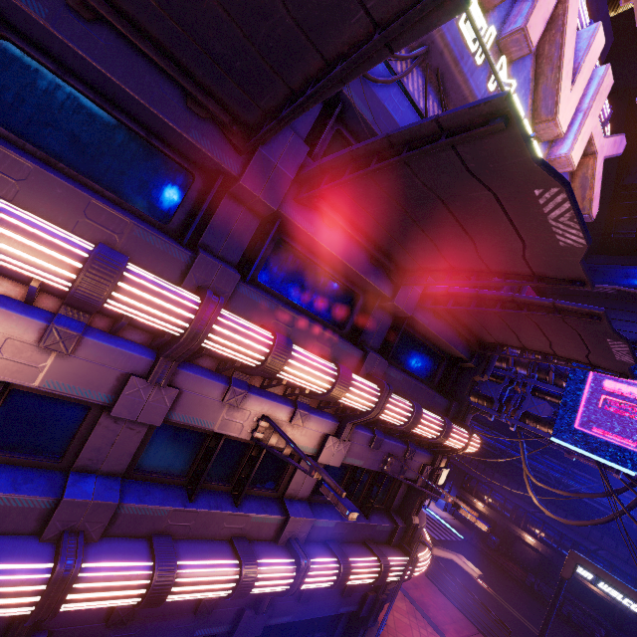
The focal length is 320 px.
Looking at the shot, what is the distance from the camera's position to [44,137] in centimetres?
496

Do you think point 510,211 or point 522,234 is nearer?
point 510,211

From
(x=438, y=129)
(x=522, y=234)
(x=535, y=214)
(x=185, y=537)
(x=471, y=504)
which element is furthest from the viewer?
(x=471, y=504)

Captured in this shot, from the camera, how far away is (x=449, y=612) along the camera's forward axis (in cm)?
1762

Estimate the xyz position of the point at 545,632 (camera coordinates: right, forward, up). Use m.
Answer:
(8.08, 11.31, -11.15)

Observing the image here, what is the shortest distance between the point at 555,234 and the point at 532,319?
160 inches

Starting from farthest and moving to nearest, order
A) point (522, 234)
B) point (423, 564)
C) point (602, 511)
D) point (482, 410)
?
point (602, 511), point (482, 410), point (423, 564), point (522, 234)

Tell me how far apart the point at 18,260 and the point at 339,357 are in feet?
20.6

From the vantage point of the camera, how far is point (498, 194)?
452 centimetres

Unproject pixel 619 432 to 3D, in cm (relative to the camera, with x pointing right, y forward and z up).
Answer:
(1182, 1251, -448)

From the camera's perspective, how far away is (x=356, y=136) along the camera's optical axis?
7805mm

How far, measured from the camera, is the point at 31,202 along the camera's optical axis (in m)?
4.50

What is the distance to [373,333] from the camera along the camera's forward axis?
9.33 m

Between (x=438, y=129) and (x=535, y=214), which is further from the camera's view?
(x=535, y=214)

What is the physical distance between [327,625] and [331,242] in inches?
514

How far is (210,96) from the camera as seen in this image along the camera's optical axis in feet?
17.4

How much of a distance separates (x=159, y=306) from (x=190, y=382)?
195cm

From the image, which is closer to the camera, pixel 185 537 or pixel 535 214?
pixel 535 214

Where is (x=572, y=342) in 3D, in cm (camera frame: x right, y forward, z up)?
(651, 815, -62)

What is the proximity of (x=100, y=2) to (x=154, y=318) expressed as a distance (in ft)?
14.2

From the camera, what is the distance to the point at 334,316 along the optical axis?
879 centimetres

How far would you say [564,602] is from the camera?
27.2 m

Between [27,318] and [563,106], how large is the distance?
13060 millimetres
